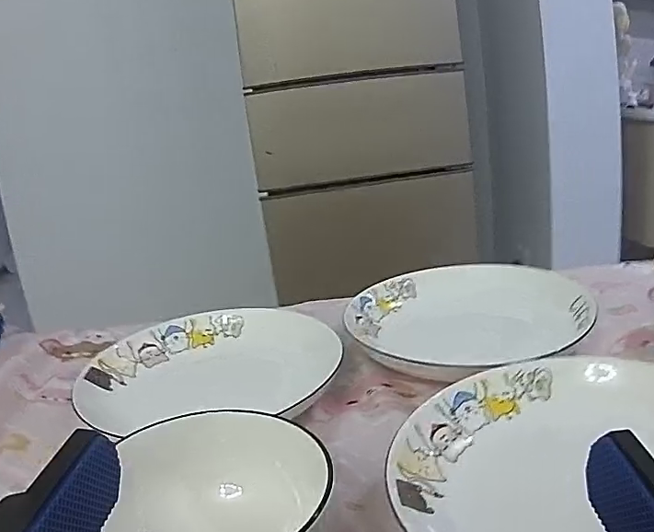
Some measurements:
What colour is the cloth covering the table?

The cloth is mostly pale pink.

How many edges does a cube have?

Twelve edges

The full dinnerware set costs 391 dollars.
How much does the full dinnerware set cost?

The full dinnerware set costs 391 dollars.

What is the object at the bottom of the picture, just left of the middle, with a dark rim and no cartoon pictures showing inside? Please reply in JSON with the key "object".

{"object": "bowl"}

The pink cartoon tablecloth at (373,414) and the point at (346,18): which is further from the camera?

point at (346,18)

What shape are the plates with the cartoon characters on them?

The plates are round.

